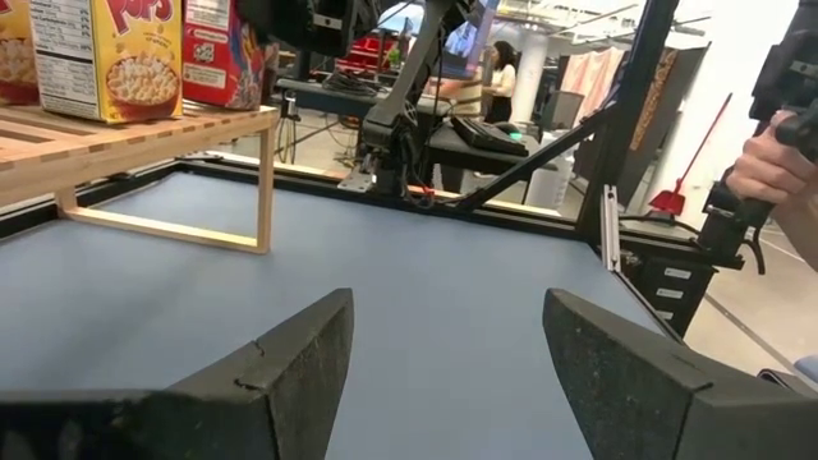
Query: Which direction, up or down in its own view, must the hand go to point right at the yellow cereal box at x=21, y=76?
A) down
B) up
Result: B
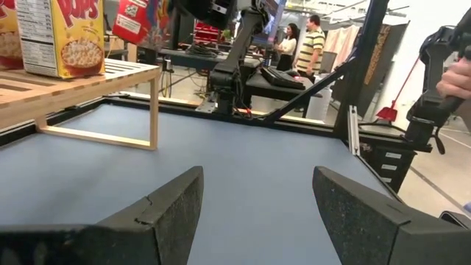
Query: Which direction, up or down in its own view, must the hand go to point right at the yellow cereal box at x=59, y=23?
A) down
B) up
Result: B
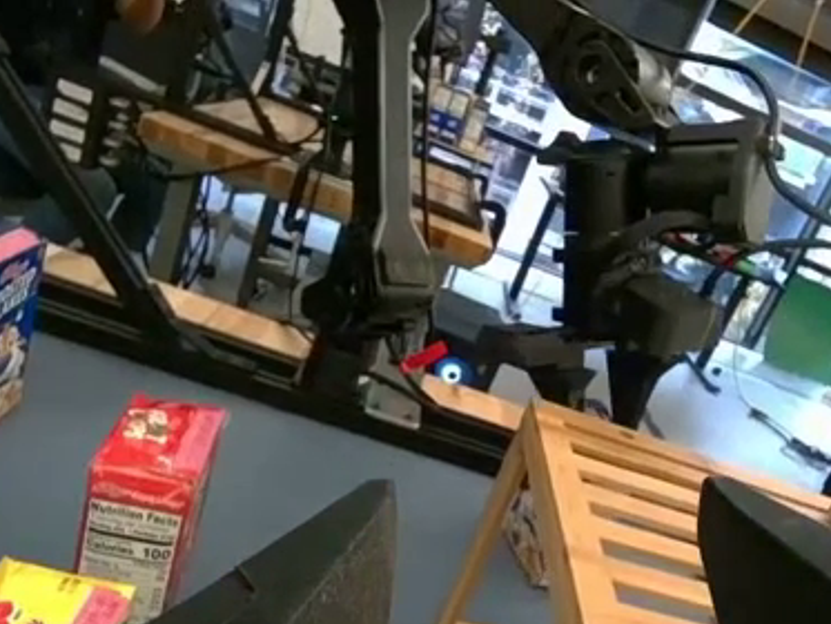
Query: Which direction, up or down in its own view, must the hand go to point right at the yellow cereal box at x=43, y=613?
A) down
B) up
Result: A
